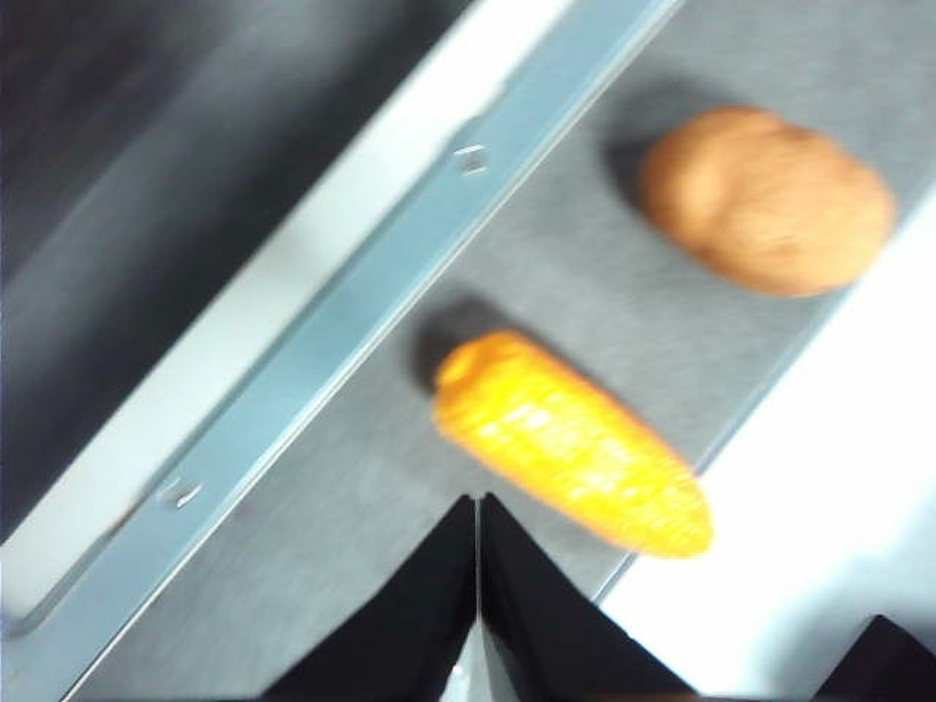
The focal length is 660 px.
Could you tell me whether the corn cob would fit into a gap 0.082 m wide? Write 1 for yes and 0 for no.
1
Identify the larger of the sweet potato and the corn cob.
The corn cob.
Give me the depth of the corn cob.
0.226 m.
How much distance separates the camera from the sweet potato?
0.217 m.
